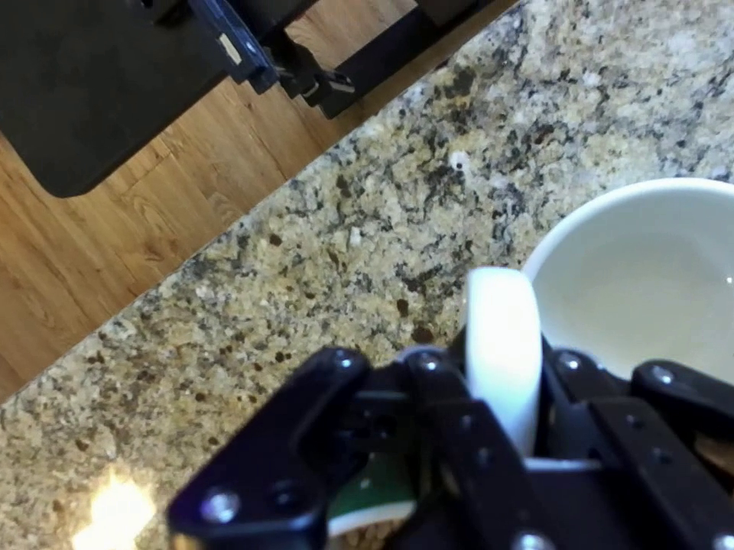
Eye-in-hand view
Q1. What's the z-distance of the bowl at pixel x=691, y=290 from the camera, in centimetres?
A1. 27 centimetres.

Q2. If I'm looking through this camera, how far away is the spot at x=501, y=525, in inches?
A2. 3 inches.

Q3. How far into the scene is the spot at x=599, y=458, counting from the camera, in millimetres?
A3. 95 millimetres.

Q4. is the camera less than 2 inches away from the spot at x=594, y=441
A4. No.

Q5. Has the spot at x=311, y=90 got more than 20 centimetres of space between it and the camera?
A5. Yes.

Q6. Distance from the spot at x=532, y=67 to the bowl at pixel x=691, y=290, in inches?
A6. 5 inches.

